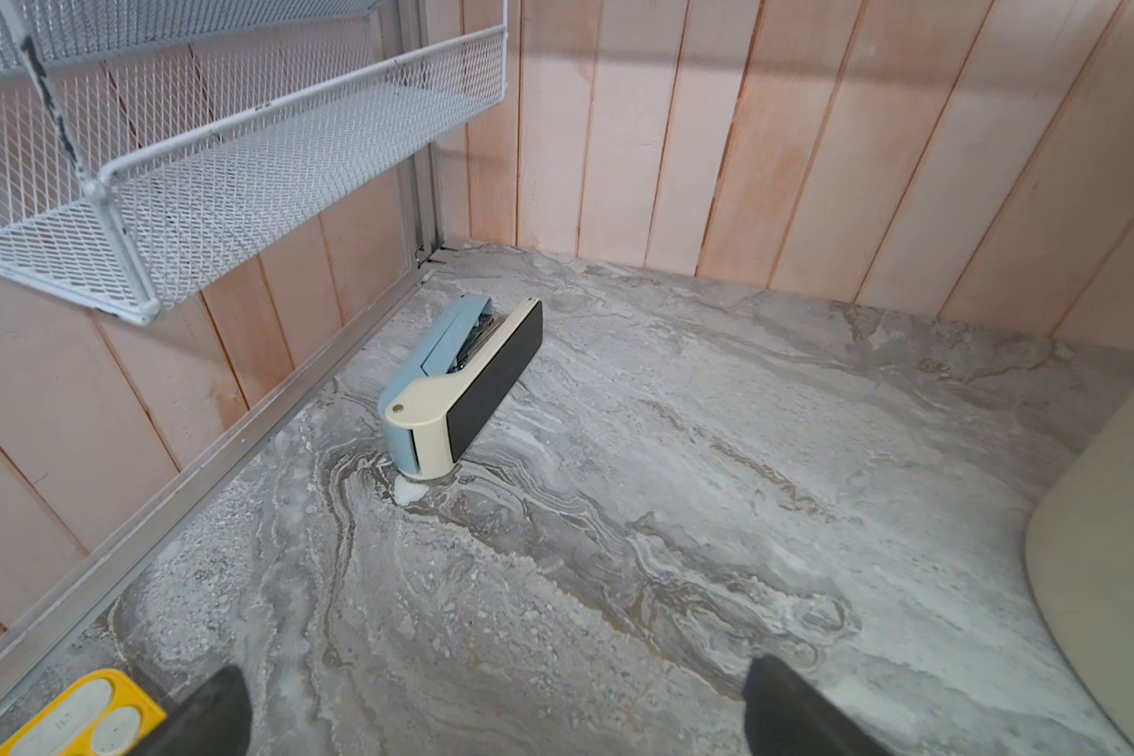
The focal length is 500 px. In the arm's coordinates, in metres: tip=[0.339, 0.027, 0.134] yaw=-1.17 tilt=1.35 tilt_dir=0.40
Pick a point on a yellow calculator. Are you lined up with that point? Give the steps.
Yellow calculator: at (88, 727)
Going straight down, the gripper lands: below the image
Gap right in the image ≈ -0.159 m
Gap up in the image ≈ 0.038 m
Image right, in the arm's axes = (cos(yaw), sin(yaw)) = (cos(-1.17), sin(-1.17)) = (0.390, -0.921)
Image up, in the arm's axes = (-sin(yaw), cos(yaw)) = (0.921, 0.390)
Move = gap right * image right + gap up * image up = -0.159 * (0.390, -0.921) + 0.038 * (0.921, 0.390) = (-0.027, 0.161) m
New position = tip + move = (0.339, 0.027) + (-0.027, 0.161) = (0.312, 0.188) m
Distance to move = sqrt((-0.027)^2 + 0.161^2) = 0.163 m
Lined up (within 0.02 m)? 0.163 >= 0.02, so no
